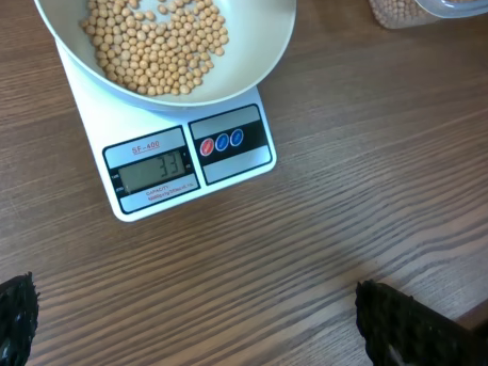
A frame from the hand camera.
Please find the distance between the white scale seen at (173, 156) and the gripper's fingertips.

20cm

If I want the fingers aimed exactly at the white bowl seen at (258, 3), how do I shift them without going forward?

4cm to the right / 7cm up

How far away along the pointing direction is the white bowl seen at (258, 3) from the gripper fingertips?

23cm

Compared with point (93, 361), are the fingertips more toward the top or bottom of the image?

top

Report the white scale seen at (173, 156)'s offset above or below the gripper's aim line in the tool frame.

4cm down

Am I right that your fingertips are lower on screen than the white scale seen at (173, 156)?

yes

